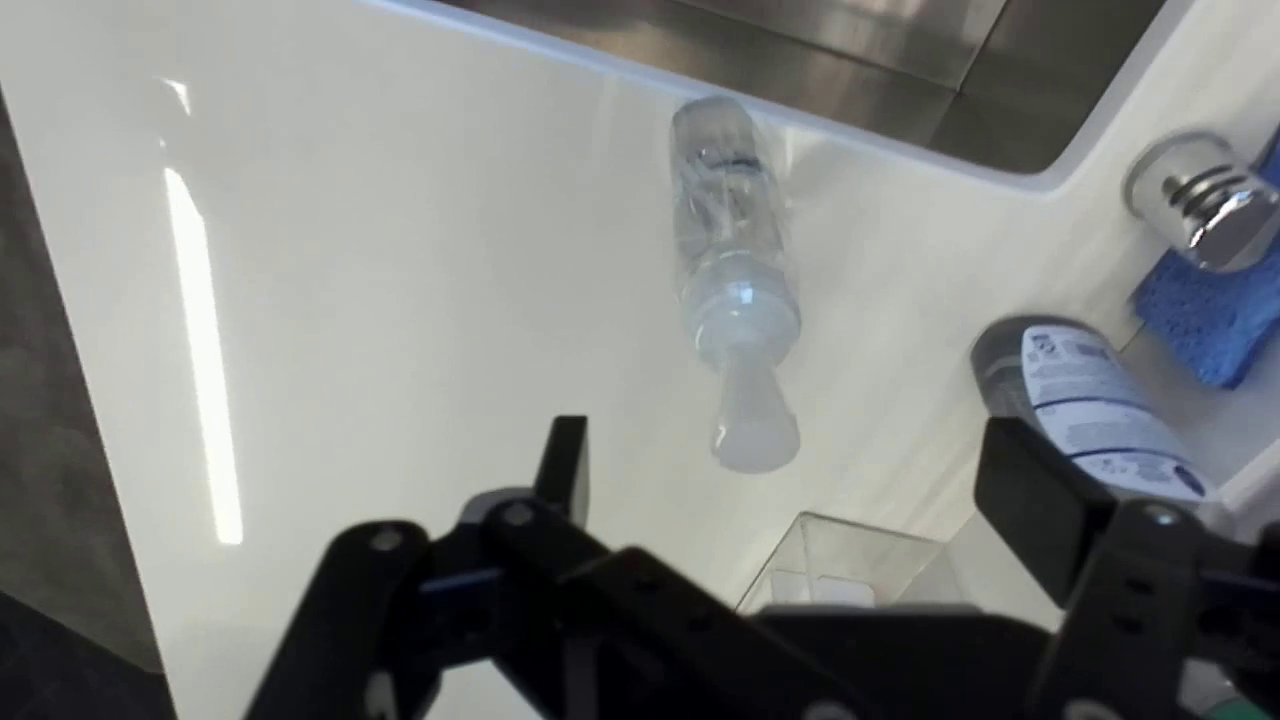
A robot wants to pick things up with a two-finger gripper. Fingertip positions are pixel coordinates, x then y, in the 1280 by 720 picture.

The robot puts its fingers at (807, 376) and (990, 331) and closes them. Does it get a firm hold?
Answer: No

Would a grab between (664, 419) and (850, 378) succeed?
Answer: Yes

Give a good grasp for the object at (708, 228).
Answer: [[662, 391], [830, 349]]

